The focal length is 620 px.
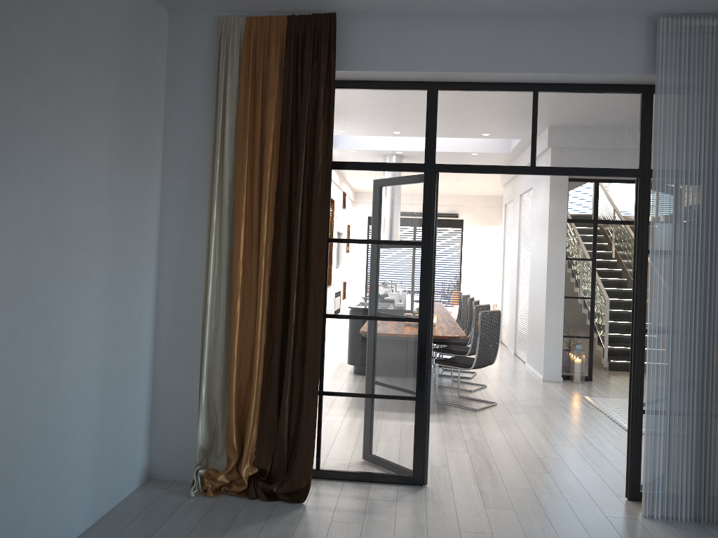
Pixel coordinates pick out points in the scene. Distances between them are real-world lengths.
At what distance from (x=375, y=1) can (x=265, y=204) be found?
1424mm

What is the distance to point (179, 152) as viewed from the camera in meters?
4.09

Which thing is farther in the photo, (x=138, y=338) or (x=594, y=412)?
(x=594, y=412)

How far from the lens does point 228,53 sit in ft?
13.3

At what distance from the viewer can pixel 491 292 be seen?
1647 cm

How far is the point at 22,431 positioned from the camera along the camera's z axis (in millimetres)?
2719

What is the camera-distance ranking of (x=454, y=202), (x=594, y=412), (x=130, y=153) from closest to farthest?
(x=130, y=153), (x=594, y=412), (x=454, y=202)

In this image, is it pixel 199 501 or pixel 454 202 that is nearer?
pixel 199 501

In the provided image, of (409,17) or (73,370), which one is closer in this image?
(73,370)

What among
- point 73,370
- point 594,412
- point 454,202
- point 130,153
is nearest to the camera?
point 73,370

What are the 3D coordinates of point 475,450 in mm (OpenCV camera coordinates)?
(933, 1584, 4968)

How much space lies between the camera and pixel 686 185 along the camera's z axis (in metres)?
3.79

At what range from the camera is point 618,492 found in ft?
13.7

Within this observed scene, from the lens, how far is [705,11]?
12.4 feet

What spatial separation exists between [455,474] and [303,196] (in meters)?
2.23

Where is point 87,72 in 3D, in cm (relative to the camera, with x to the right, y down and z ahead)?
(-137, -91, 314)

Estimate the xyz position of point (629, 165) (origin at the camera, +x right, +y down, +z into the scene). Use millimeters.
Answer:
(1764, -569, 4058)

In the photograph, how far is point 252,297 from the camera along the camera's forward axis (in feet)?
13.0

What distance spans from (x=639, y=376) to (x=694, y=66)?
6.45 feet

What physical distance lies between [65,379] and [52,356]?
0.17 m

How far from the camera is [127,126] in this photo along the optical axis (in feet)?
11.8

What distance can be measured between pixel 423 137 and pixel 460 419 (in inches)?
118

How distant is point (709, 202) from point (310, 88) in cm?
254
